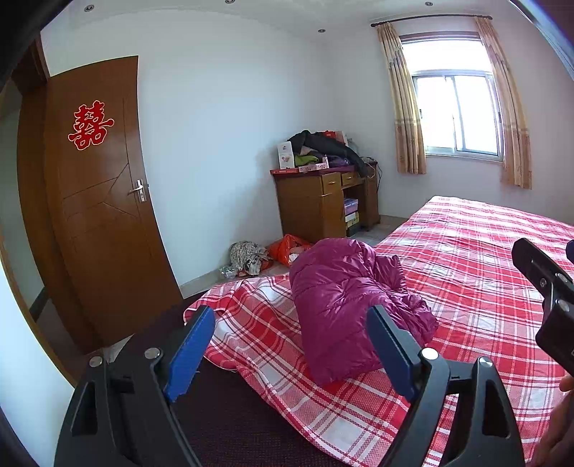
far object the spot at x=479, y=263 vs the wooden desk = The wooden desk
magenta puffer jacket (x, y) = x=344, y=302
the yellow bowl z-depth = Yellow bowl not visible
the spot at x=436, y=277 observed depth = 0.5m
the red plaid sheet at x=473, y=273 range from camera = 0.4m
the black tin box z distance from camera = No black tin box in this image
